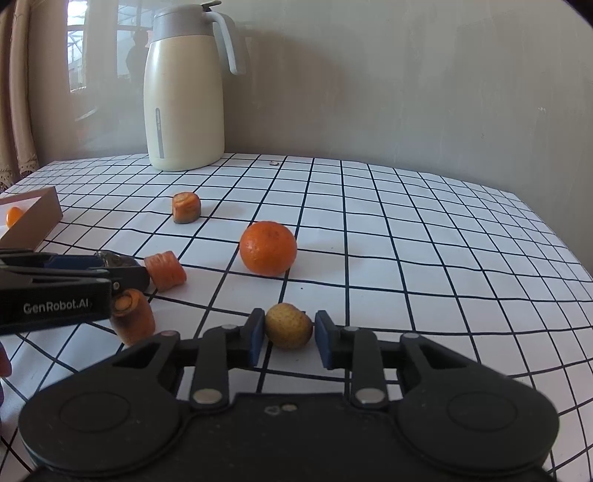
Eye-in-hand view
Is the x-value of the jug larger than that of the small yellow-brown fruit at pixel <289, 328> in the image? No
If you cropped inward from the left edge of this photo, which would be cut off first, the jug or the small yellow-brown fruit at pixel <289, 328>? The jug
